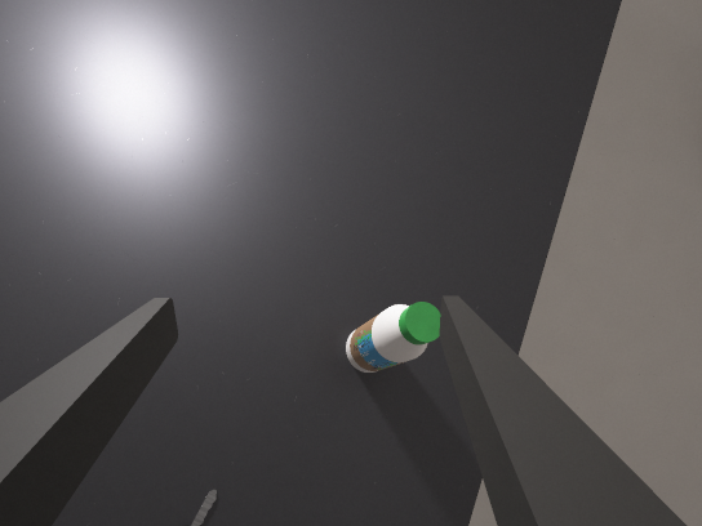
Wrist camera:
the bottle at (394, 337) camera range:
35 centimeters
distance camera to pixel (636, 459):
140 centimeters
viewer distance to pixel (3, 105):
43 centimeters
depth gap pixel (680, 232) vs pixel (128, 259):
136 centimeters
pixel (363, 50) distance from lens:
58 centimeters
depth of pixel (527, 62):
67 centimeters
